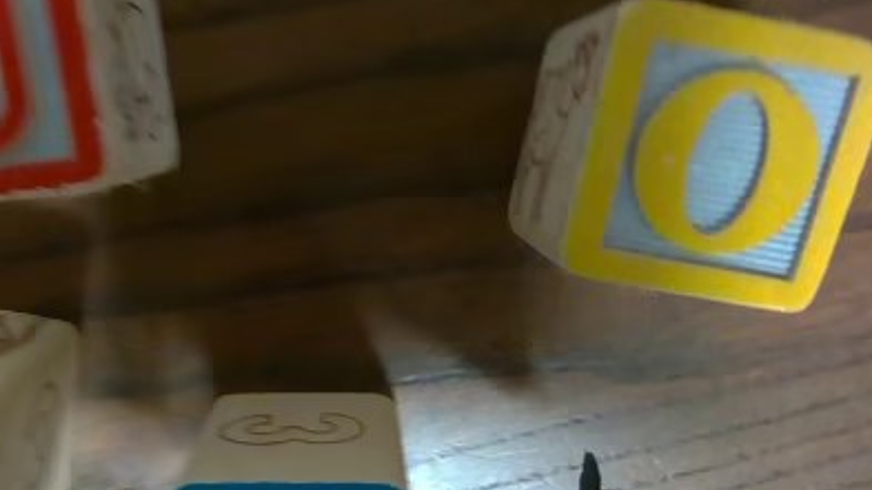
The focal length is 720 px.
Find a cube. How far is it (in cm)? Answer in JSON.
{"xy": [706, 109], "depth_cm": 7.6}
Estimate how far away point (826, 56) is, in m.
0.074
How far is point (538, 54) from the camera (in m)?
0.103
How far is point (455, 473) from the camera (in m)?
0.119
